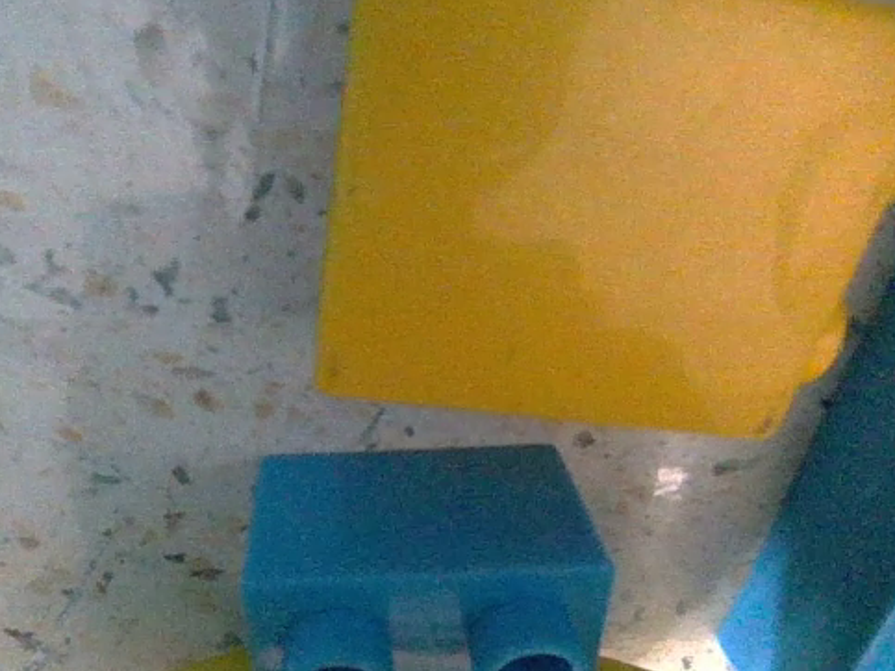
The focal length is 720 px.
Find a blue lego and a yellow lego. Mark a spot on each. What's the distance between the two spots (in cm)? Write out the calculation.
Blue lego: pixel (427, 588), depth ≈ 6.1 cm
Yellow lego: pixel (612, 189), depth ≈ 4.7 cm
Gap in the image plane ≈ 3.2 cm
Depth gap = 6.1 − 4.7 = 1.4 cm
Straight-line distance = √(gap in the image plane² + depth gap²) = √(3.2² + 1.4²) = 3.5 cm
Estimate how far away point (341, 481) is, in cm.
7.0
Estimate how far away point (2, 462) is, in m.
0.07
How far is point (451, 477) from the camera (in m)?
0.07
